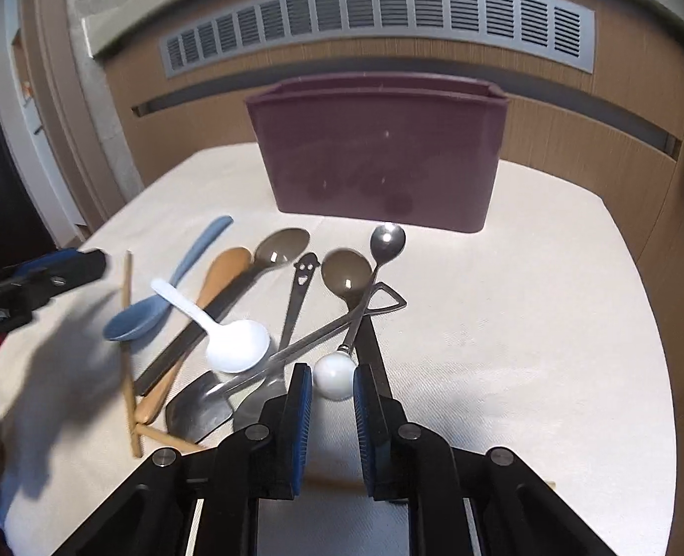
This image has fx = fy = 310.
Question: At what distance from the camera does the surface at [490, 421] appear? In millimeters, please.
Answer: Its depth is about 120 mm.

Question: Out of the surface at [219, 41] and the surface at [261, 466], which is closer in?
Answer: The surface at [261, 466], it seems.

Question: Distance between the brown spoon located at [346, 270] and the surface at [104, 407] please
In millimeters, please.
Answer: I get 185 mm.

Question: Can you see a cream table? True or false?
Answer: True.

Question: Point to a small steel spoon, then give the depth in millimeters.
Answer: [387, 241], 218 mm

